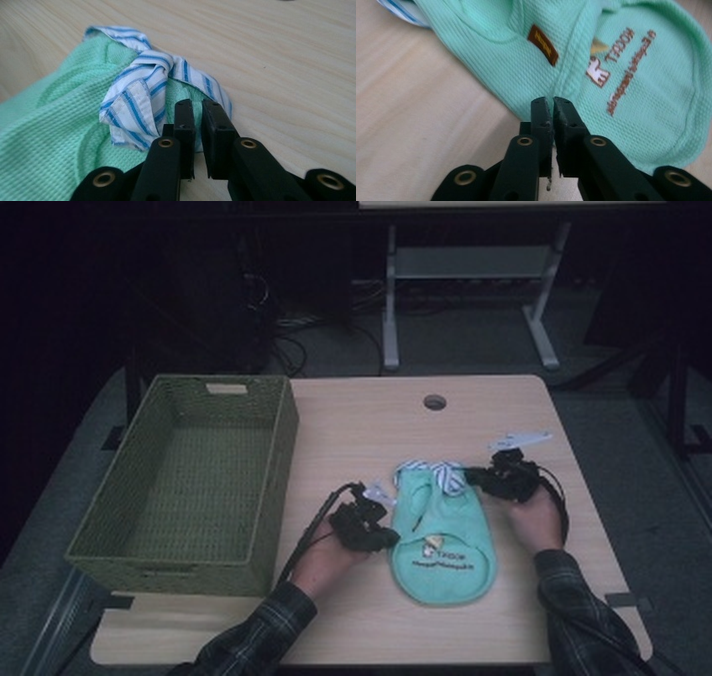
The distance from the camera to the spot at pixel (50, 74) is 6.3 inches.
Relative to the camera, the spot at pixel (318, 71) sits at a depth of 5.8 inches.
The z-distance from the camera to the striped collar located at (142, 90) is 3.7 inches.
